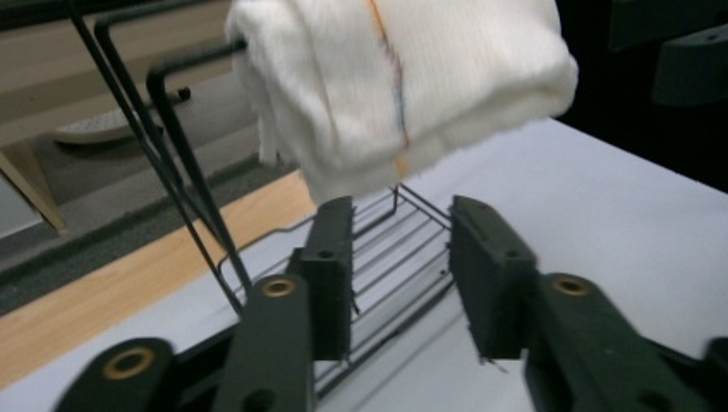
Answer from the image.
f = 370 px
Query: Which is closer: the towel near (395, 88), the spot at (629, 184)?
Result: towel near (395, 88)
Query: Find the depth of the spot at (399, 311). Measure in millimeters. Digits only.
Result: 338
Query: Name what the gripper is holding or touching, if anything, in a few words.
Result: Nothing; its jaws are open and empty
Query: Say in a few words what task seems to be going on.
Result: Moving a cloth on or off a wire rack
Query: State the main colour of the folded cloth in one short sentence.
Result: The folded cloth is mainly white.
